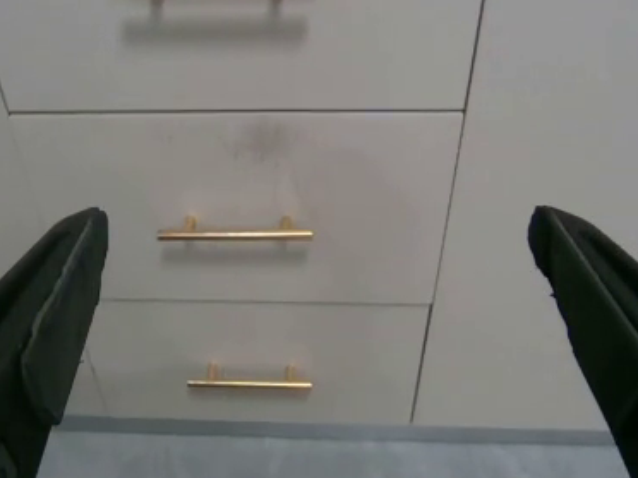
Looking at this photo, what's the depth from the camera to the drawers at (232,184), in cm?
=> 52.0
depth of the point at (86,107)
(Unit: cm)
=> 46.9
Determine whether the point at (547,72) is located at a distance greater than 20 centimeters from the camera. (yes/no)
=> Yes
